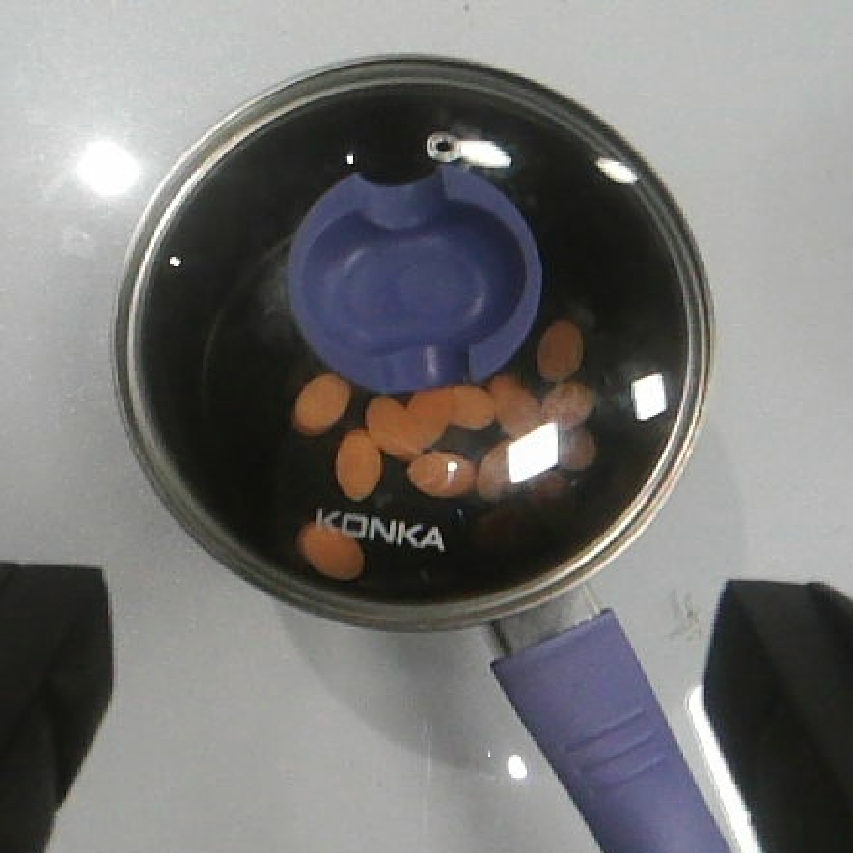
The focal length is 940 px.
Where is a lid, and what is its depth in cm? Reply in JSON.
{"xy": [412, 348], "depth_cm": 22.3}
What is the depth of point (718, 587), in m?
0.346
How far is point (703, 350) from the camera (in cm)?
26.7
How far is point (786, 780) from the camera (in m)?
0.086
